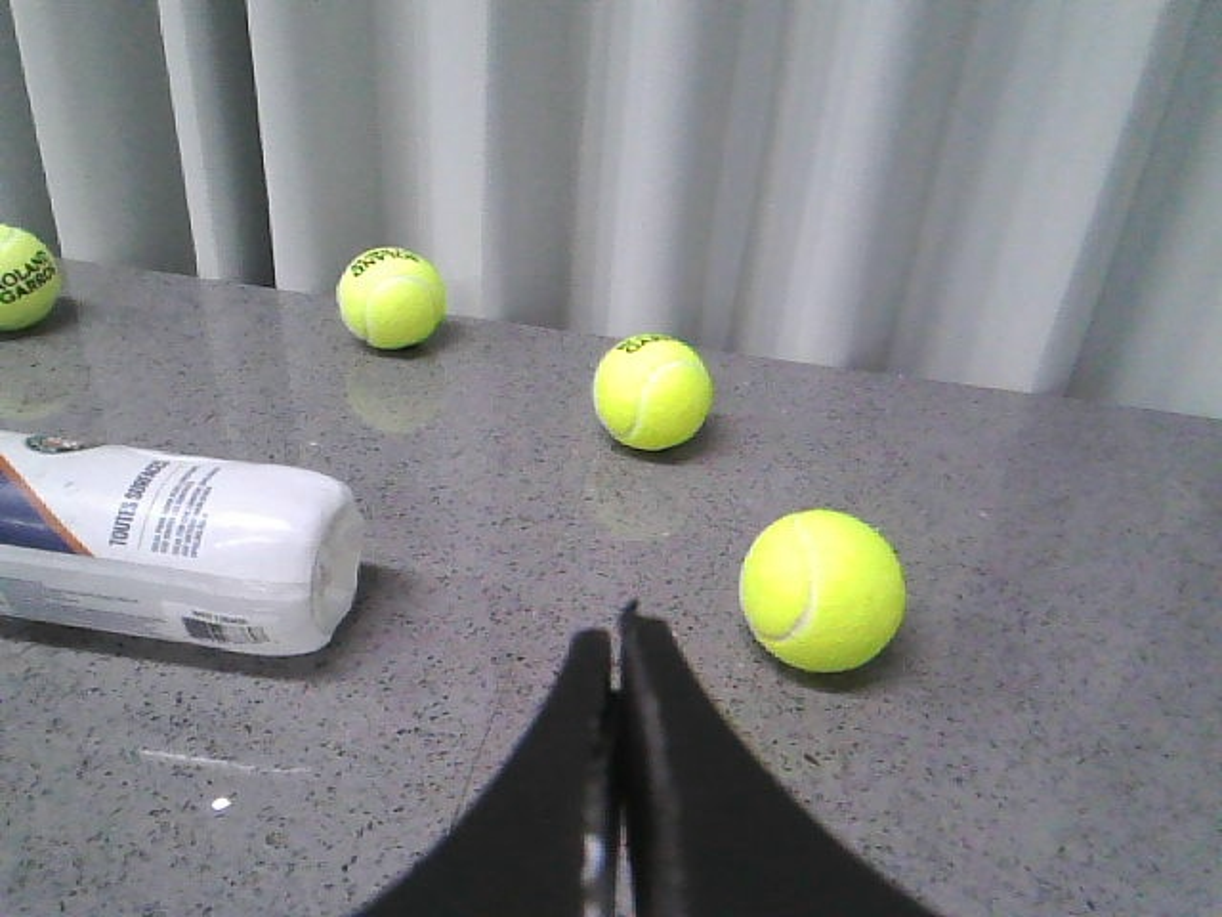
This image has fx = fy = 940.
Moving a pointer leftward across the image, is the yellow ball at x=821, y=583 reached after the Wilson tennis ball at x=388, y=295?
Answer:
no
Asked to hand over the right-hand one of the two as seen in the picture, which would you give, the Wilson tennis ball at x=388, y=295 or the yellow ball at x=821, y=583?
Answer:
the yellow ball
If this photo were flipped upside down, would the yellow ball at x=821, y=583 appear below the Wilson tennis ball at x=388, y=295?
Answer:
no
